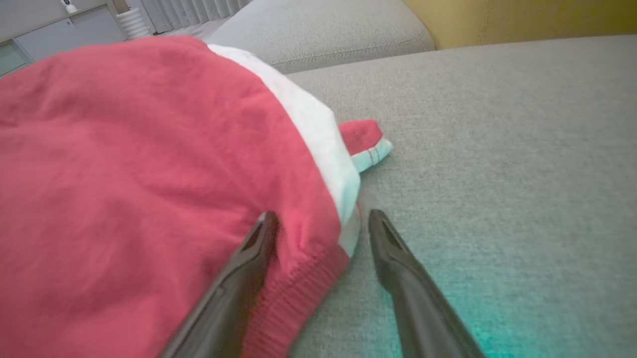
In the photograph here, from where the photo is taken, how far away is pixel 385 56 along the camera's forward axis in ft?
1.374

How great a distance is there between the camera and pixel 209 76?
0.117m

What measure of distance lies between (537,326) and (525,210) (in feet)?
0.157

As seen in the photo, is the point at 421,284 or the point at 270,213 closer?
the point at 421,284

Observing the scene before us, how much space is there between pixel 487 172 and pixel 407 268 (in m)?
0.076

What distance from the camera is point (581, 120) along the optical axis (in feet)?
0.434

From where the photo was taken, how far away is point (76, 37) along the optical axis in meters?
1.882

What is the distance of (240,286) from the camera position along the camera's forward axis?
74mm

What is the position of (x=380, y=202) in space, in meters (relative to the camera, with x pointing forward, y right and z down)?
(0.116, 0.029, 0.002)

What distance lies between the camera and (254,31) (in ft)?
1.669

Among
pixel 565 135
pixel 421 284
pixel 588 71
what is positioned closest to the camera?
pixel 421 284

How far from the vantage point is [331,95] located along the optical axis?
20.1cm

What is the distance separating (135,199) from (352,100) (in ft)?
0.505

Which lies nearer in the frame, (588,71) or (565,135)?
(565,135)

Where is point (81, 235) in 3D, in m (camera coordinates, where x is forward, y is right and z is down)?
(0.090, -0.090, 0.014)

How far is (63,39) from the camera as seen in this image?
1781mm

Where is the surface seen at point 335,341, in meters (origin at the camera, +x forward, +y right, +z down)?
(0.084, 0.006, 0.049)

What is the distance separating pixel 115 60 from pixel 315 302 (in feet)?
0.483

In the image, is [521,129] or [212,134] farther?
[521,129]

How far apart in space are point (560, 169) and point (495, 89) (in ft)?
0.276

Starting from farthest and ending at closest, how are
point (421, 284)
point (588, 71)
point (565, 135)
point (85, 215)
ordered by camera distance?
1. point (588, 71)
2. point (565, 135)
3. point (85, 215)
4. point (421, 284)

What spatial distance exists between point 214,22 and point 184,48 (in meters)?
3.719

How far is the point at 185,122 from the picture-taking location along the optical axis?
4.44 inches
